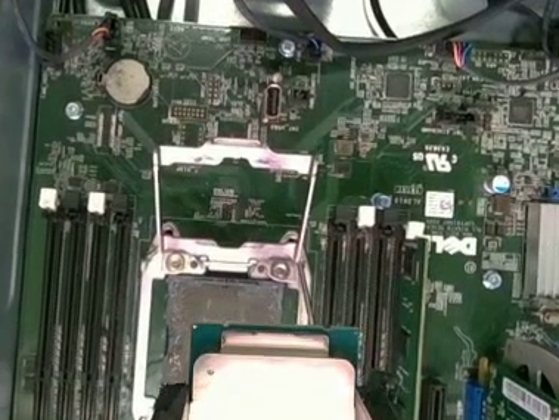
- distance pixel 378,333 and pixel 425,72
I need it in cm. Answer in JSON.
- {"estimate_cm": 12.1}
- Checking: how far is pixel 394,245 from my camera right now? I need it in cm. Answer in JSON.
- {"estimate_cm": 26.5}
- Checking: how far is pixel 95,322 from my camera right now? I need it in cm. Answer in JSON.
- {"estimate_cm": 25.8}
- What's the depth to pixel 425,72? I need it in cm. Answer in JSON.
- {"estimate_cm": 27.1}
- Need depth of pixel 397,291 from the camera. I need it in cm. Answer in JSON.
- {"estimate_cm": 26.9}
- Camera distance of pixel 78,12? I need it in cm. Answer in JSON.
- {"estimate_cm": 26.7}
